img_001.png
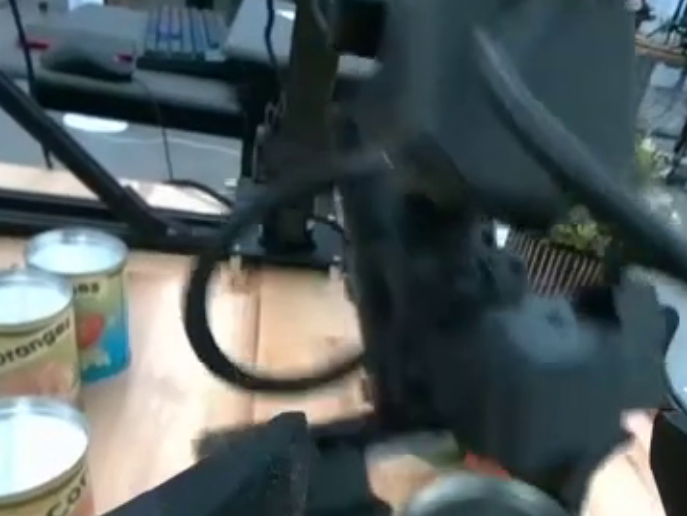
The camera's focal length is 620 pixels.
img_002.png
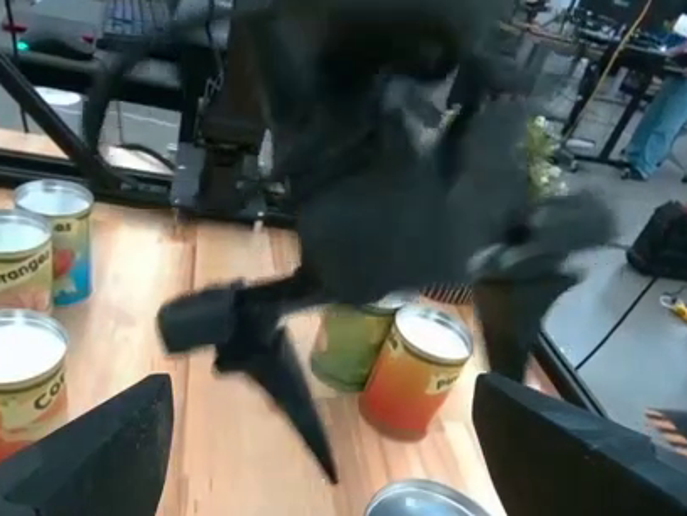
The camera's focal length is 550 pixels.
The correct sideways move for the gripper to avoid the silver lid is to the right.
